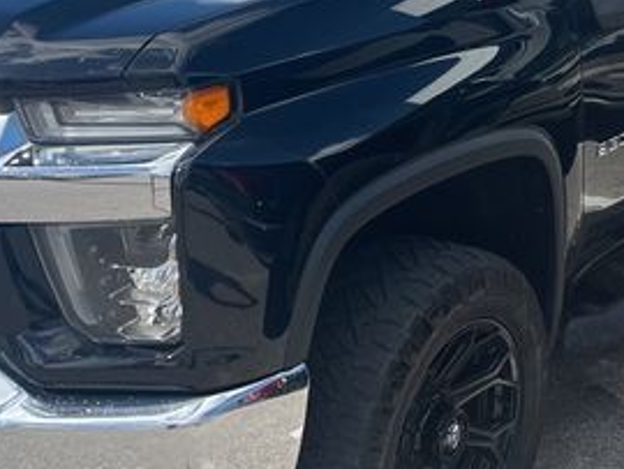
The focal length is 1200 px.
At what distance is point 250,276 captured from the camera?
2138 millimetres

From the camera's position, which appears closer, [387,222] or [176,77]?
[176,77]

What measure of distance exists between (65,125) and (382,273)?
2.51 feet

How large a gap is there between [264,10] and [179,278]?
0.55 m

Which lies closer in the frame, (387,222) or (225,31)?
(225,31)

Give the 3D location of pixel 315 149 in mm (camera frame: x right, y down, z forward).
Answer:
(6, -159, 2213)

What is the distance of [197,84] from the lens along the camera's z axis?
209 cm

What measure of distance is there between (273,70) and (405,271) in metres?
0.58

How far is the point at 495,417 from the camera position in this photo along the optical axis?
2.88 m

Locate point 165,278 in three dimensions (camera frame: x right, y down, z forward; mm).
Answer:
(-260, 76, 2142)

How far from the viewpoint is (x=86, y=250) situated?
2139 millimetres

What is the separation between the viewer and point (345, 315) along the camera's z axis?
2477 millimetres

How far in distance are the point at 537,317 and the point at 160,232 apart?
3.74ft

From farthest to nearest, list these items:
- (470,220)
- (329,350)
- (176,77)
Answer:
(470,220) > (329,350) > (176,77)

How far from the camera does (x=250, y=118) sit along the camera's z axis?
2149 millimetres

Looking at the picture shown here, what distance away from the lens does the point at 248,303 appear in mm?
2144

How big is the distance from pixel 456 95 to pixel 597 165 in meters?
0.74

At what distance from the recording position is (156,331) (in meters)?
2.16

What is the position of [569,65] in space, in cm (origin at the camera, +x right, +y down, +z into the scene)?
(63, -41, 292)

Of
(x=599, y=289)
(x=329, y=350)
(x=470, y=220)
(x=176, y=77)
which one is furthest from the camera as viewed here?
(x=599, y=289)

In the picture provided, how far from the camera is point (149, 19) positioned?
2.23 meters

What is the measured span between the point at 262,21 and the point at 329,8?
187 mm

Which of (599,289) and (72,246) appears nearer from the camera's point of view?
(72,246)
